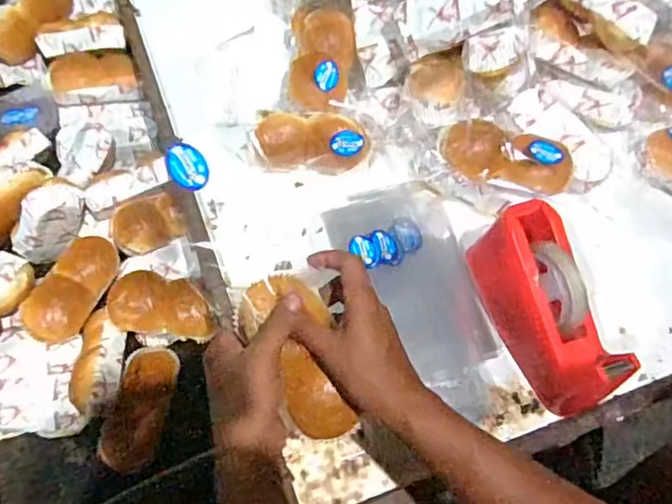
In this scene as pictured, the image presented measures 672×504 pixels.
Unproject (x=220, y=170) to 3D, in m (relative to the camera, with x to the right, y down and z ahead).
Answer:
(-0.141, -0.097, 0.700)

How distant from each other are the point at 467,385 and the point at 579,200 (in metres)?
0.270

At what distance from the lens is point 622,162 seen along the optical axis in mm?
727

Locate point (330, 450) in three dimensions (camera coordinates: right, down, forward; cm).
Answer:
(-0.6, 19.6, 56.2)

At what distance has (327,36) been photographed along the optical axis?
0.734 metres

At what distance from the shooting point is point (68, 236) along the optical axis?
0.741m

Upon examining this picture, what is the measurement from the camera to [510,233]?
0.587 meters

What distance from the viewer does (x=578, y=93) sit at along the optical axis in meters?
0.752

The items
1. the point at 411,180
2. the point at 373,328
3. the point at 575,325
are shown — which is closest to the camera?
the point at 373,328

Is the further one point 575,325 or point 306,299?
point 575,325

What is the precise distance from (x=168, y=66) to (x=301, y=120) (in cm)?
23.0

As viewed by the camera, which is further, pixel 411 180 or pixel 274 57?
pixel 274 57

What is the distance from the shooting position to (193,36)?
806 mm

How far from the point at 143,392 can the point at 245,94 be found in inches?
15.69

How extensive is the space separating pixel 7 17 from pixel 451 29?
0.648m

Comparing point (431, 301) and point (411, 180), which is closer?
point (431, 301)

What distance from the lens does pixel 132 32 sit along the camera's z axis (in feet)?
2.634

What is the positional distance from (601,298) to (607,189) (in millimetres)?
144

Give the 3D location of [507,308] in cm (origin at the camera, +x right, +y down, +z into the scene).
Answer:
(18.0, 6.0, 61.0)

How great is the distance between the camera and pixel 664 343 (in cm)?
64.7

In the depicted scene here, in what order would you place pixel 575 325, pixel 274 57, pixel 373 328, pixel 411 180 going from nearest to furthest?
1. pixel 373 328
2. pixel 575 325
3. pixel 411 180
4. pixel 274 57

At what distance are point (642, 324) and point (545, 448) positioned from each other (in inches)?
7.79

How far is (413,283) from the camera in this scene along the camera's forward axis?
65.0cm
